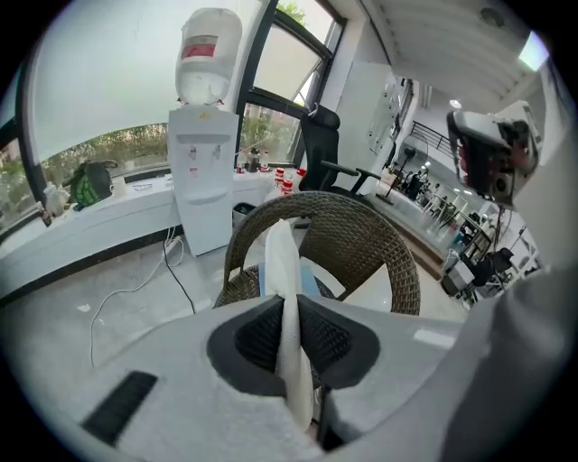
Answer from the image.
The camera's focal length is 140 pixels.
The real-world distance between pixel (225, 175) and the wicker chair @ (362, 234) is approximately 680 millimetres.
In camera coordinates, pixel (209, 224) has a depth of 745 millimetres.
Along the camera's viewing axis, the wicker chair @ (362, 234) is 409 millimetres out.
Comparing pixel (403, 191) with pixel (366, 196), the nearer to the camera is pixel (366, 196).
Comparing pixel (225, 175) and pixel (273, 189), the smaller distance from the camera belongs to pixel (225, 175).
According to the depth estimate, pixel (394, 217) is 1917 millimetres from the camera.
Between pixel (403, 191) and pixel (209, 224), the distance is 5688 millimetres.
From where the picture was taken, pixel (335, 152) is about 1186 millimetres away.
